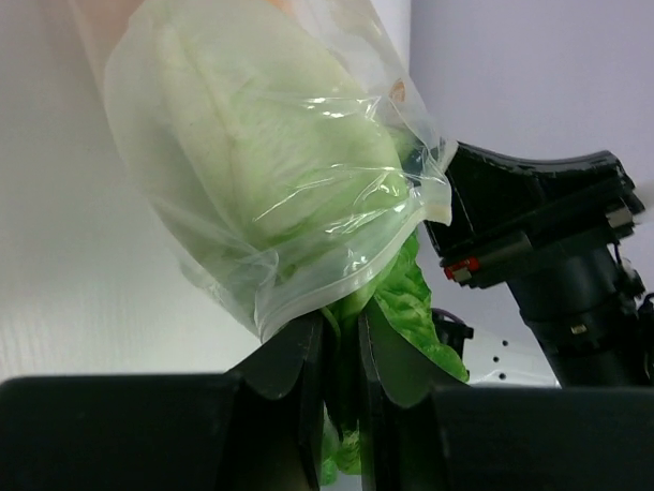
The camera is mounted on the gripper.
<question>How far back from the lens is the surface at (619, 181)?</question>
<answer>0.196 meters, roughly.</answer>
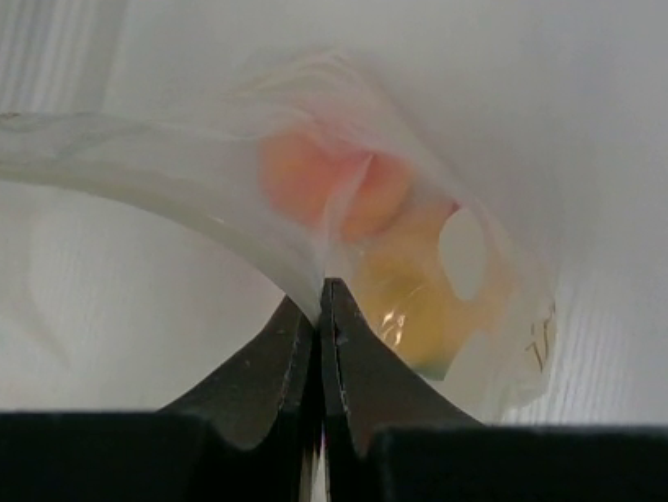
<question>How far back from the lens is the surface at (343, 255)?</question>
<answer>0.353 meters, roughly.</answer>
